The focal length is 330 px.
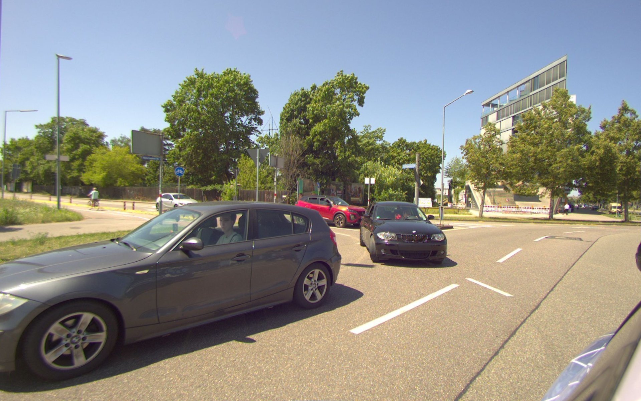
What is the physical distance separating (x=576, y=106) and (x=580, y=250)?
103ft

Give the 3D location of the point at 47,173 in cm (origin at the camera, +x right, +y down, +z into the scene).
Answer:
(-5007, -411, 6182)

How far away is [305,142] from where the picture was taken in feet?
125

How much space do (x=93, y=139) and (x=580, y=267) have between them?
6803 centimetres

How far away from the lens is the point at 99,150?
178 feet

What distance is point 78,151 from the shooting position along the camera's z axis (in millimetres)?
55719

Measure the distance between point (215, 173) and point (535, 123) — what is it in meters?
41.1

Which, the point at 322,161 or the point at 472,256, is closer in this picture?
the point at 472,256

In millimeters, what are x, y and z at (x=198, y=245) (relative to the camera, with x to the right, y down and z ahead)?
(-1698, 675, 4764)

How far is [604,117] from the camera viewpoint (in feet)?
120

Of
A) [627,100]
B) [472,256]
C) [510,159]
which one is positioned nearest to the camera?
[472,256]

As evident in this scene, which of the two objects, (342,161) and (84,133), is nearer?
(342,161)

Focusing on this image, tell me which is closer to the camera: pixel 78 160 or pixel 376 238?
pixel 376 238

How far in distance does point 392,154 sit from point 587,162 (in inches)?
1730

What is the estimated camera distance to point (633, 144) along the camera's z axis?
32.6m

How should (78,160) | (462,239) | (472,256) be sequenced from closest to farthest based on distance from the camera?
(472,256), (462,239), (78,160)

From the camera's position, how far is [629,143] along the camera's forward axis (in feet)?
107

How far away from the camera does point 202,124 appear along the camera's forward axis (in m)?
49.2

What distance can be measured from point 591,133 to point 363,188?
2442cm

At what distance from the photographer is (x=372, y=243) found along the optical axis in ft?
25.3

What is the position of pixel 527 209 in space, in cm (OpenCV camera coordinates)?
(3550, 204, 5575)

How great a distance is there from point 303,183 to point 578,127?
89.2 feet

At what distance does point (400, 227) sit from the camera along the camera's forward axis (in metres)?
7.43
